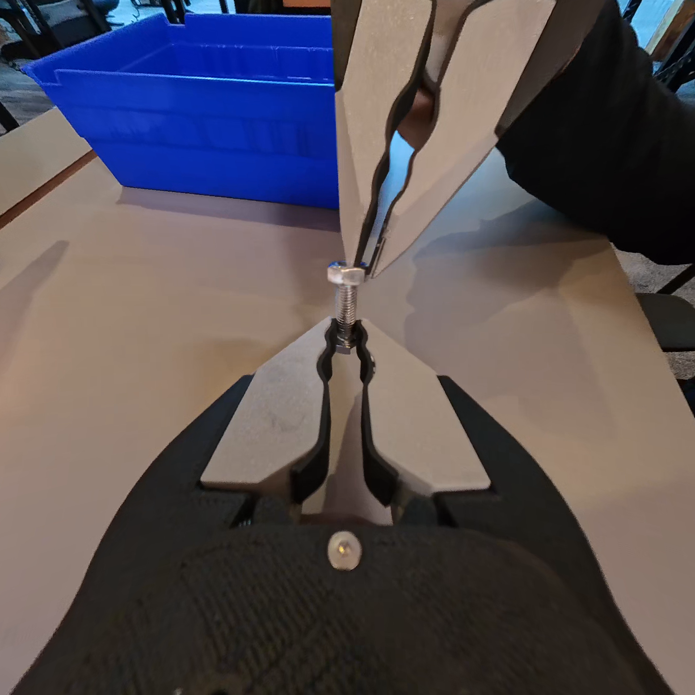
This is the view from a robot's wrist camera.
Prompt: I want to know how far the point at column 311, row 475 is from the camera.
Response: 7.2cm.

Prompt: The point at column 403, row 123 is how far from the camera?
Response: 15.5cm.

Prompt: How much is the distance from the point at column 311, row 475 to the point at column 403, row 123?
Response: 17.6cm.

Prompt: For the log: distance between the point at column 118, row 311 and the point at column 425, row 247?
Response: 26.1cm.

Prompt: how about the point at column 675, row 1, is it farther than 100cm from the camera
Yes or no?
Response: Yes.

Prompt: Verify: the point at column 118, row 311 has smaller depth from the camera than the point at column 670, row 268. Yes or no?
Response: Yes.

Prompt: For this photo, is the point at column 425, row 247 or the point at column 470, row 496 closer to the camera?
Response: The point at column 470, row 496.

